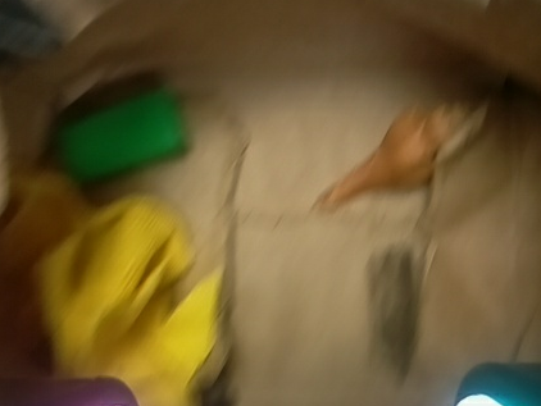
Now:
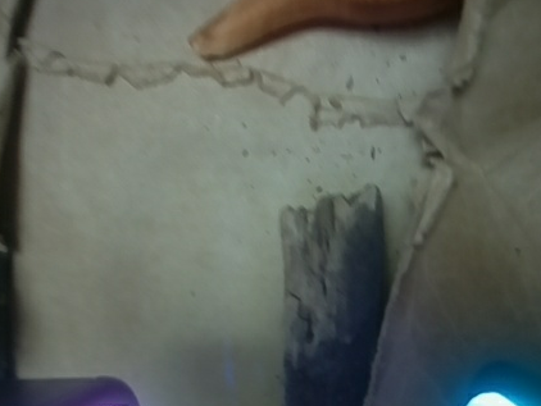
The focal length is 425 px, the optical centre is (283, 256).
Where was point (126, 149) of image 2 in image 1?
[289, 249]
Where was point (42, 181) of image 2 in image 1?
[247, 269]
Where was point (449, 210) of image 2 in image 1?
[436, 257]
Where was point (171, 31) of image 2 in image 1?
[306, 196]
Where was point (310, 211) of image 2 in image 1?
[378, 266]
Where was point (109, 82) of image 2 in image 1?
[278, 220]
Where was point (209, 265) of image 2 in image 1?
[334, 297]
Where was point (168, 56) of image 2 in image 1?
[306, 207]
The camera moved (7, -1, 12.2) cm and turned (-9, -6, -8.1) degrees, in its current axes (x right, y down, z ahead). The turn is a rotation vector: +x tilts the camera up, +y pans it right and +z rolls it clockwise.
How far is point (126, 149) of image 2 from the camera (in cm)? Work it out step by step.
Match in image 1: (289, 249)
Lens distortion: small
Without the rotation = (289, 249) rotated by (9, 6, 8.1) degrees = (340, 186)
Disparity in x = 340 - 126 = 214 px
Pixels from centre = 340 - 283 = 57 px
Depth = (focal length × move right - pixels from centre × move ahead) / disparity = (425 × 7 - 57 × 12.2) / 214 = (2975 - 695.4) / 214 = 2279.6 / 214 = 10.7 cm
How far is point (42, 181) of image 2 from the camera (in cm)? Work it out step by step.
Match in image 1: (247, 269)
Lens distortion: too large to triangulate
Estimated depth ≈ 11.0 cm
